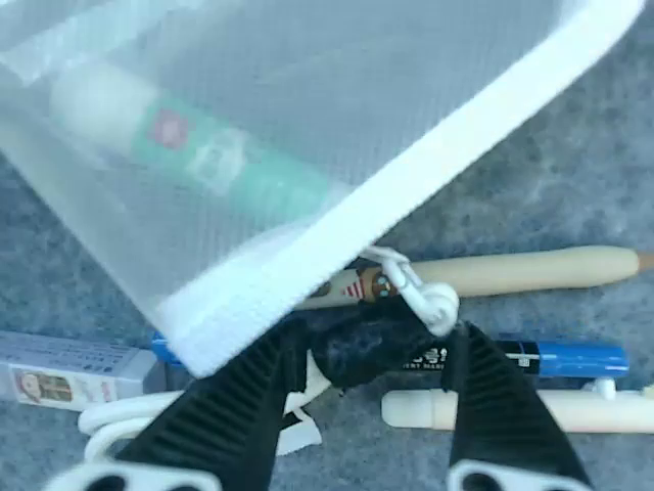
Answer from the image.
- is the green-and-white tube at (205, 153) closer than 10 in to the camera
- Yes
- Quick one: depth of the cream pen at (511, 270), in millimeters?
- The cream pen at (511, 270) sits about 126 mm away.
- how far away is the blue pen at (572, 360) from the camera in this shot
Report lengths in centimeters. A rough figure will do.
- That's 13 cm.
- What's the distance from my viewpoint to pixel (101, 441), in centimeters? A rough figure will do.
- Looks like 14 cm.
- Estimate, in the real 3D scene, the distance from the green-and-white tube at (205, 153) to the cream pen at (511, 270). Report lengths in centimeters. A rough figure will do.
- 9 cm or so.
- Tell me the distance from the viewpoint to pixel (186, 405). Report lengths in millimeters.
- Estimated at 92 mm.
